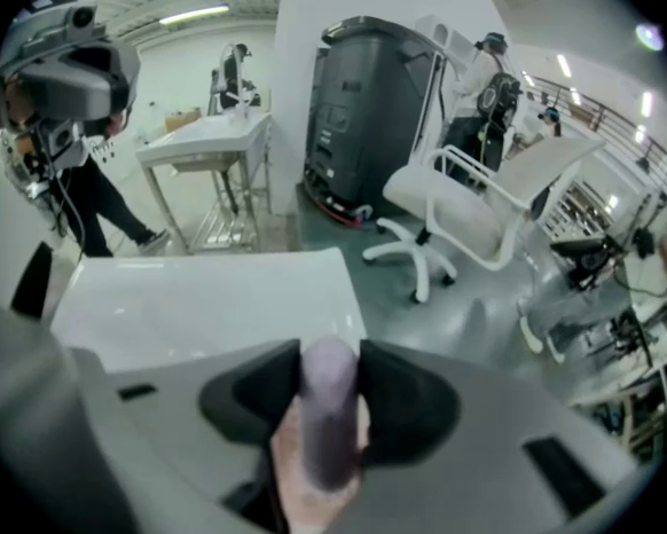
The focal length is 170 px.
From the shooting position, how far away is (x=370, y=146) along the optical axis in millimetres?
690

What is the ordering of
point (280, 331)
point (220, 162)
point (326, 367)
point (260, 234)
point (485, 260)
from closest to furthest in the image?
point (326, 367), point (280, 331), point (485, 260), point (220, 162), point (260, 234)

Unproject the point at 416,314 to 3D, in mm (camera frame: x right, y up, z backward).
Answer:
(392, -228, -756)

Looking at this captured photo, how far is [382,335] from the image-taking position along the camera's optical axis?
0.682 meters

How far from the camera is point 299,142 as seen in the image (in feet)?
3.294

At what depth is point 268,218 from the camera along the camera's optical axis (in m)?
1.420

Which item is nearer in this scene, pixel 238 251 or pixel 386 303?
pixel 386 303

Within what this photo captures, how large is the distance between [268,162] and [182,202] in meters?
1.071

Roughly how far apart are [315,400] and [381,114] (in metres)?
0.923

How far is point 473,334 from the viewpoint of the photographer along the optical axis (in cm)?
73.1

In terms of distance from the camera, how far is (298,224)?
101.2 cm

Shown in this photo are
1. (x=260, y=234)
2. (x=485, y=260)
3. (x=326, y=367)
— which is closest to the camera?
(x=326, y=367)

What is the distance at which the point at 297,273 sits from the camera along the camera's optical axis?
0.604 ft

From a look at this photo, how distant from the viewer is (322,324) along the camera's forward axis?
0.527 ft

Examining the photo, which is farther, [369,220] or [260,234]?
[260,234]

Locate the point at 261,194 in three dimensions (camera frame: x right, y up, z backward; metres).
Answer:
(-0.681, 0.687, -1.468)

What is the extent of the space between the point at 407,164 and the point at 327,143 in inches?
18.44

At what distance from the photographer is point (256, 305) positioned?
0.516ft

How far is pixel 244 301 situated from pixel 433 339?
821 millimetres

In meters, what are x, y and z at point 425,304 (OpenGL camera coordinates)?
(0.462, -0.191, -0.797)

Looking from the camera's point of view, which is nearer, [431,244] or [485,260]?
[485,260]

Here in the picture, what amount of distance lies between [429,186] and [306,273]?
1.562ft

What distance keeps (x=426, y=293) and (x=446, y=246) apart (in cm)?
59.3
